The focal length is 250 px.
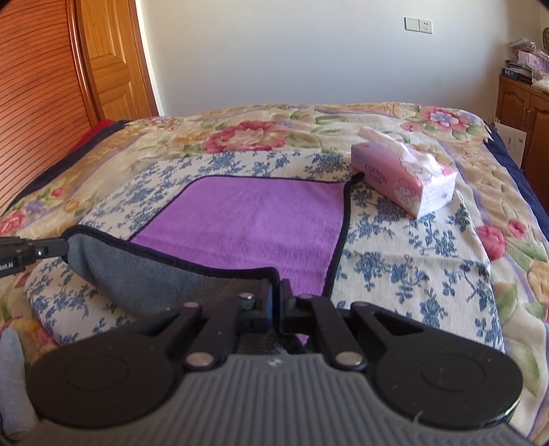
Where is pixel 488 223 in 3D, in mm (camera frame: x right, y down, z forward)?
(335, -2, 297)

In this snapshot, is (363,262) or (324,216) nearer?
(363,262)

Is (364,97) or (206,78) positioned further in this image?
(206,78)

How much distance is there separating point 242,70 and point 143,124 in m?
0.88

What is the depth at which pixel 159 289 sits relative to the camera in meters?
0.17

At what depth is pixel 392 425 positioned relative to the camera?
0.107ft

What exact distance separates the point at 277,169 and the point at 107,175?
504 millimetres

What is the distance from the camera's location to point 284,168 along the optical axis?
1.486 ft

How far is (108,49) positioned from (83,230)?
1.78 meters

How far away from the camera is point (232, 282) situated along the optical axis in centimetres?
15.7

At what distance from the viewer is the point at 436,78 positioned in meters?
1.09

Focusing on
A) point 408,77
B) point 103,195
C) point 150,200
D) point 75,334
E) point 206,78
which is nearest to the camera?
point 75,334

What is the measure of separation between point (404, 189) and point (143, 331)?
321 mm

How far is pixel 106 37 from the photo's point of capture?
3.500ft

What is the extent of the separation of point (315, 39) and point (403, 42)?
522 millimetres

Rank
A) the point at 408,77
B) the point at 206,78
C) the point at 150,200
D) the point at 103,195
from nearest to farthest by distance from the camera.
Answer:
the point at 150,200
the point at 103,195
the point at 408,77
the point at 206,78

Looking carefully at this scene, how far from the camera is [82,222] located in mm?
397

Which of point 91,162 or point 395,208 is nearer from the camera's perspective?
point 395,208

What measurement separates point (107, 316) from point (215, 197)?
23.8cm

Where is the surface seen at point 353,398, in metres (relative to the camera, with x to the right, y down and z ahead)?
(0.016, 0.036, 0.042)

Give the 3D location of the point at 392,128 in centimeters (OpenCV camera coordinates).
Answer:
(32.1, -26.4, 61.3)

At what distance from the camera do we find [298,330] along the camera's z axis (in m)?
0.09

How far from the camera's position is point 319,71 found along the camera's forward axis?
1.32 metres
